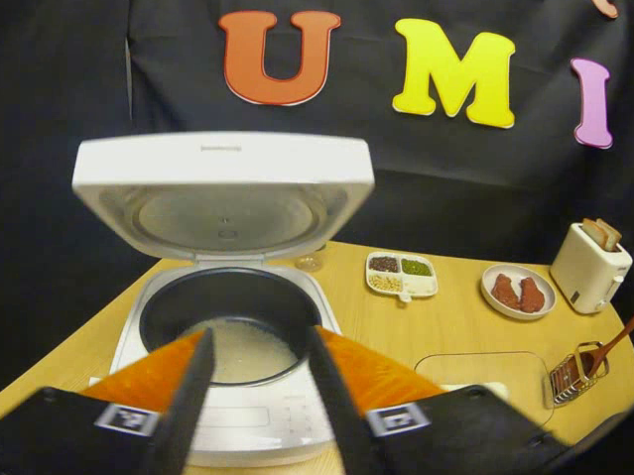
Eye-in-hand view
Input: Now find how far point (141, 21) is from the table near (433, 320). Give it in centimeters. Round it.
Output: 112
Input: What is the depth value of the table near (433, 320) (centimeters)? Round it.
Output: 54
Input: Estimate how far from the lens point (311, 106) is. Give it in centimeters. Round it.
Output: 78
